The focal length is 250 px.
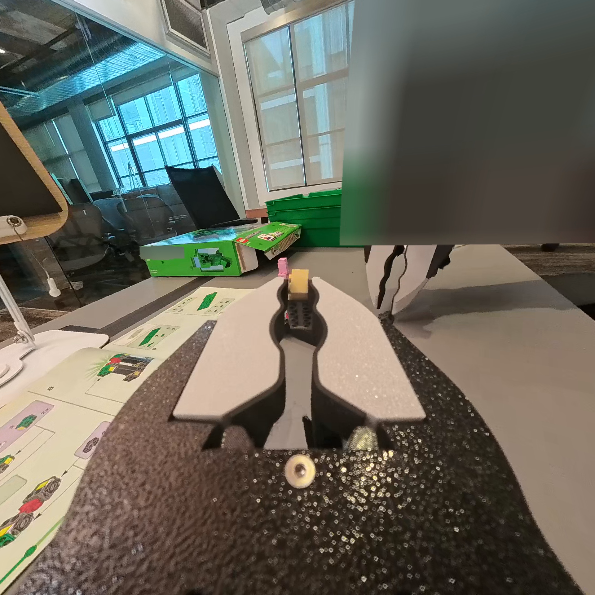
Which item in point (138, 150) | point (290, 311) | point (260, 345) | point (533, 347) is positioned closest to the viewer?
point (260, 345)

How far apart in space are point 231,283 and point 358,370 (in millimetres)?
454

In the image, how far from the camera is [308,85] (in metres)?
3.596

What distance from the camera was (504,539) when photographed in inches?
1.64

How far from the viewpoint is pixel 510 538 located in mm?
44

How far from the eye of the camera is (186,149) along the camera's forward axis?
14.586 feet

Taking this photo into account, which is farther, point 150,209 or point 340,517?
point 150,209

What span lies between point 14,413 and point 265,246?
15.45 inches

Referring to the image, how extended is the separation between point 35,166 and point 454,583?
510 mm

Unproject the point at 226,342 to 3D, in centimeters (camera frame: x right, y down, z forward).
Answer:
(-2.4, 1.6, 8.6)

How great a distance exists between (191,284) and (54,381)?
0.294m

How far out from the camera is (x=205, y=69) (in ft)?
11.025

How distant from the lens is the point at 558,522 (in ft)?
0.398

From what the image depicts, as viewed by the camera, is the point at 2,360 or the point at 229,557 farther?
the point at 2,360

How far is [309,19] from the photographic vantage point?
3.269 meters

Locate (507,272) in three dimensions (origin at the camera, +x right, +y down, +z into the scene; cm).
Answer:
(31.9, -3.8, 38.0)

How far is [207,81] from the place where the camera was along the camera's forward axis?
3.625 meters

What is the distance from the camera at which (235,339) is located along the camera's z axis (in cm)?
8.7

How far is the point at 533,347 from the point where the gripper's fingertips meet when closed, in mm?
241

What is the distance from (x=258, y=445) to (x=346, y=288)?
281mm

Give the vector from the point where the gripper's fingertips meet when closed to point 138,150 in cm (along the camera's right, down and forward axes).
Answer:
(-298.3, -274.2, 453.5)

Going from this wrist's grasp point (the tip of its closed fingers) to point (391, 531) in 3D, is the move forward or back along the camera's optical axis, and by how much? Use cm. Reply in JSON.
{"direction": "back", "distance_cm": 10.2}

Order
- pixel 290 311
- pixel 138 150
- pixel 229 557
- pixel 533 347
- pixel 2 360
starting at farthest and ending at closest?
pixel 138 150, pixel 2 360, pixel 533 347, pixel 290 311, pixel 229 557

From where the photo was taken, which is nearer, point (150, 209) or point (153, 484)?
point (153, 484)

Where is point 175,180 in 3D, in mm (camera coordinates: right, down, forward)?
(-622, -596, 1276)

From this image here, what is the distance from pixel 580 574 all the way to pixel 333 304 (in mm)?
155

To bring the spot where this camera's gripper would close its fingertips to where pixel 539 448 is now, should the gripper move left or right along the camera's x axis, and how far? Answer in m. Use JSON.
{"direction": "right", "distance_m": 0.147}
